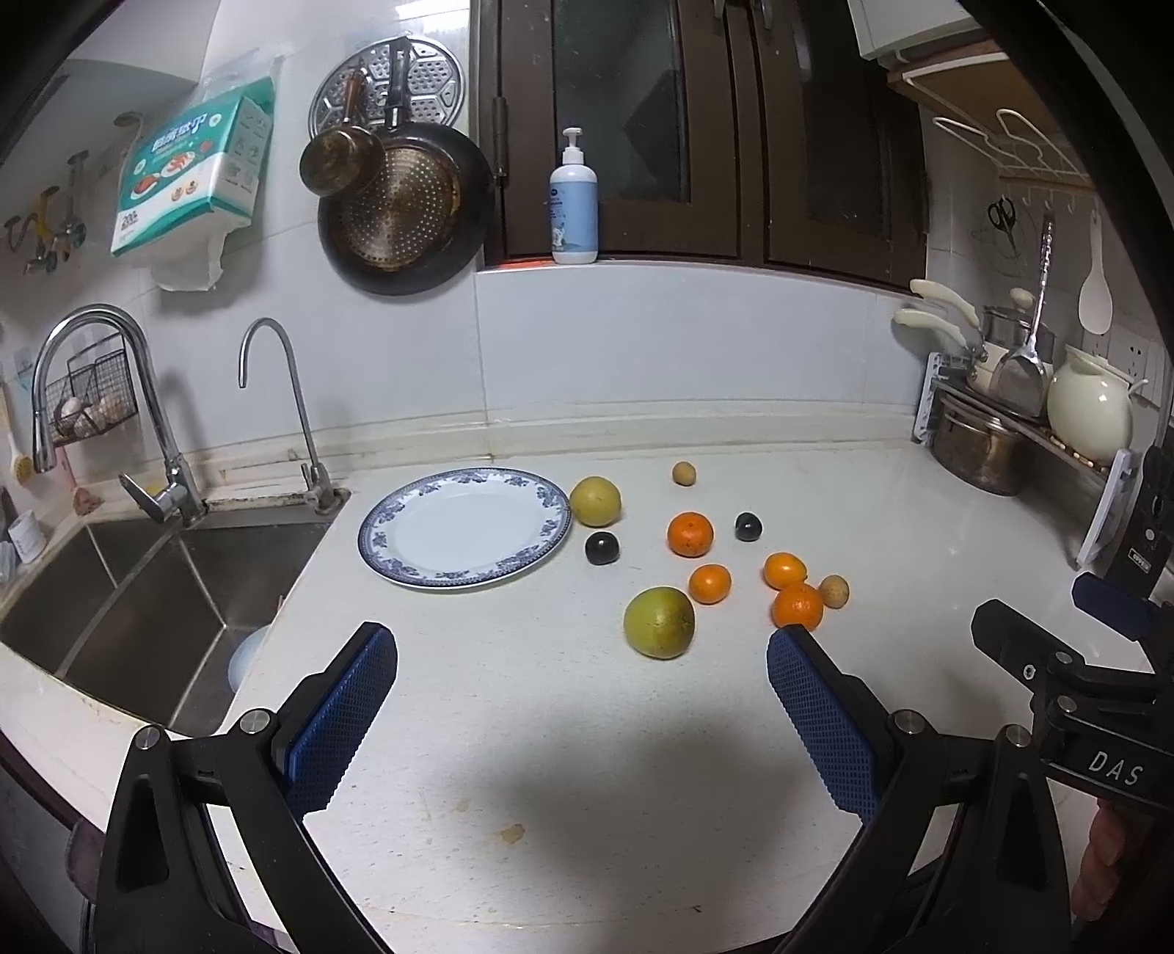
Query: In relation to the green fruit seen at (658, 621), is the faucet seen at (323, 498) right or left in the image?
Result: left
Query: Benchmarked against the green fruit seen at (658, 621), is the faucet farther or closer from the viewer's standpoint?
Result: farther
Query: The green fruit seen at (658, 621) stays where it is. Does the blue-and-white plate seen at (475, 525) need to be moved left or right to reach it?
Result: right
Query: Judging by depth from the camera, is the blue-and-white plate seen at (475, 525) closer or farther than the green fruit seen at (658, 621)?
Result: farther
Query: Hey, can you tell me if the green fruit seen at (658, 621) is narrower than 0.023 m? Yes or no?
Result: no
